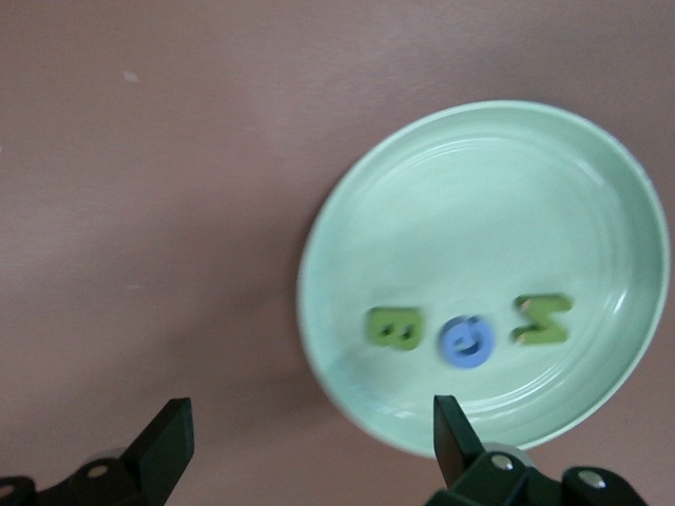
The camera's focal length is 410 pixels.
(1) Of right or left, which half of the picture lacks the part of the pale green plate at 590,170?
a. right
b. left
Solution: b.
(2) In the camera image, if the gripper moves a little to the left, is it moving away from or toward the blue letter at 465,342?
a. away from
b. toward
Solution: a.
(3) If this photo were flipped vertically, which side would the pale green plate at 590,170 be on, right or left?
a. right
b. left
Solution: a.
